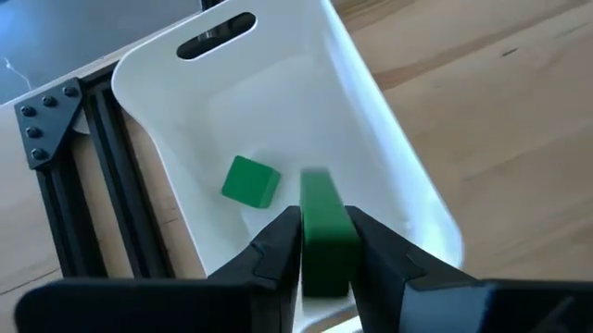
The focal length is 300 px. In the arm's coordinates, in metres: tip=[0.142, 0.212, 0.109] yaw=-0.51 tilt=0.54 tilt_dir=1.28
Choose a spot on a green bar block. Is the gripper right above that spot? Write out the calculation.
Green bar block: pixel (324, 217)
Going straight down, the gripper lands at: (325, 221)
Gap right in the picture ≈ 0.000 m
Gap up in the picture ≈ 0.001 m
Picture right, in the arm's axes = (cos(yaw), sin(yaw)) = (cos(-0.51), sin(-0.51)) = (0.873, -0.488)
Picture up, in the arm's axes = (-sin(yaw), cos(yaw)) = (0.488, 0.873)
Move = gap right × picture right + gap up × picture up = 0.000 × (0.873, -0.488) + 0.001 × (0.488, 0.873) = (0.000, 0.001) m
Goal = tip + move = (0.142, 0.212) + (0.000, 0.001) = (0.142, 0.213) m
Length of the move = √(0.000² + 0.001²) = 0.001 m
Lined up (within 0.02 m)? 0.001 < 0.02, so yes
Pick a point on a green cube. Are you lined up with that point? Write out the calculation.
Green cube: pixel (251, 180)
Going straight down, the gripper lands at: (325, 221)
Gap right in the picture ≈ -0.056 m
Gap up in the picture ≈ 0.029 m
Picture right, in the arm's axes = (cos(yaw), sin(yaw)) = (cos(-0.51), sin(-0.51)) = (0.873, -0.488)
Picture up, in the arm's axes = (-sin(yaw), cos(yaw)) = (0.488, 0.873)
Move = gap right × picture right + gap up × picture up = -0.056 × (0.873, -0.488) + 0.029 × (0.488, 0.873) = (-0.035, 0.053) m
Goal = tip + move = (0.142, 0.212) + (-0.035, 0.053) = (0.107, 0.265) m
Length of the move = √((-0.035)² + 0.053²) = 0.064 m
Lined up (within 0.02 m)? 0.064 ≥ 0.02, so no
